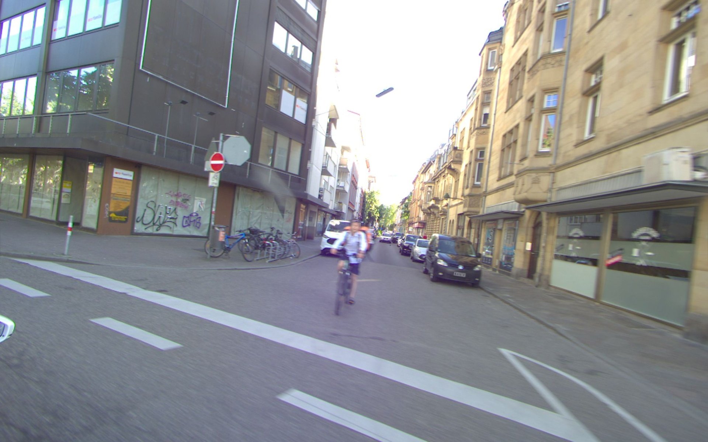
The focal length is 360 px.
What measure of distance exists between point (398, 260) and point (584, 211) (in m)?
13.1

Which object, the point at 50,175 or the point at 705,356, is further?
the point at 50,175

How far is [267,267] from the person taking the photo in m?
11.9

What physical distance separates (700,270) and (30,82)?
2541 centimetres

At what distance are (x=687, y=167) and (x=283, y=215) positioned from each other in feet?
61.8

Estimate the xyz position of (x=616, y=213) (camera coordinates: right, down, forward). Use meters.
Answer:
(7.32, -0.48, 10.21)

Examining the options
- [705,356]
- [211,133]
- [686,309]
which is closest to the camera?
[705,356]

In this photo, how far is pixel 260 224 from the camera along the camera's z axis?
20286 millimetres

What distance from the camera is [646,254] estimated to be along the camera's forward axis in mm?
8839

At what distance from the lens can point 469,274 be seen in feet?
41.7

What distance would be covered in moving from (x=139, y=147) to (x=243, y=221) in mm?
6315

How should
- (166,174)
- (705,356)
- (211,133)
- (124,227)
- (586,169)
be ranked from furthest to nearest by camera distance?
1. (211,133)
2. (166,174)
3. (124,227)
4. (586,169)
5. (705,356)

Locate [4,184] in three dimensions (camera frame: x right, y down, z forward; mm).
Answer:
(-16597, -2114, 17231)

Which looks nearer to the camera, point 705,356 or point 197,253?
point 705,356

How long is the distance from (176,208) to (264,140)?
377 inches

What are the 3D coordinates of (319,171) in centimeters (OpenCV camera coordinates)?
(-301, -482, 3041)

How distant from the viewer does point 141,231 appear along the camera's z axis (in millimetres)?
14438

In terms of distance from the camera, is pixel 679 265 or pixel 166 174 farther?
pixel 166 174

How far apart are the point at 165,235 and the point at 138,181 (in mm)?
2435

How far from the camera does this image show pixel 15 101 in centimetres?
1763

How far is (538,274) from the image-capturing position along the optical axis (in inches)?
575

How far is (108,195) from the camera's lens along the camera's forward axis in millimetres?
13162

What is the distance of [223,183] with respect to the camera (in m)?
17.2
